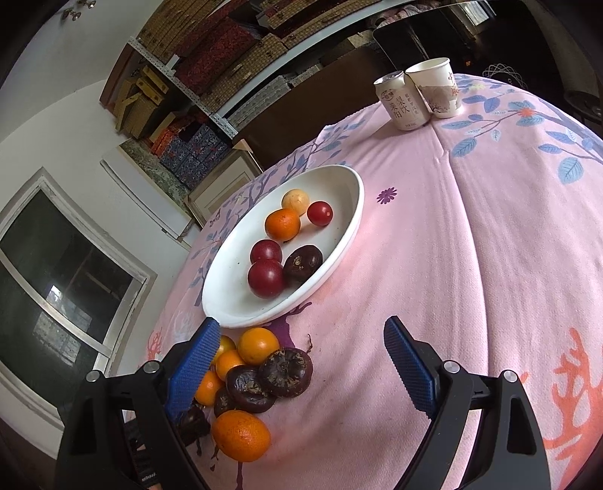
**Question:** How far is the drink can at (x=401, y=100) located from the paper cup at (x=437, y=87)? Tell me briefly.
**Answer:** Approximately 6.1 cm.

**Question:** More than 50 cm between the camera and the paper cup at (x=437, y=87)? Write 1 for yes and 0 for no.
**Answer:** 0

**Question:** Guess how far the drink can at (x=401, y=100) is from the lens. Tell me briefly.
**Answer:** Around 25.6 cm.

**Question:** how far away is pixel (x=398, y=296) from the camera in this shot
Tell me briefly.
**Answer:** 16.1 cm from the camera.

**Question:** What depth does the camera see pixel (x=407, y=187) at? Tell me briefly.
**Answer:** About 22.4 cm.

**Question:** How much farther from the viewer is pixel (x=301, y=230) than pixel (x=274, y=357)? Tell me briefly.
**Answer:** It's 13.0 cm deeper.

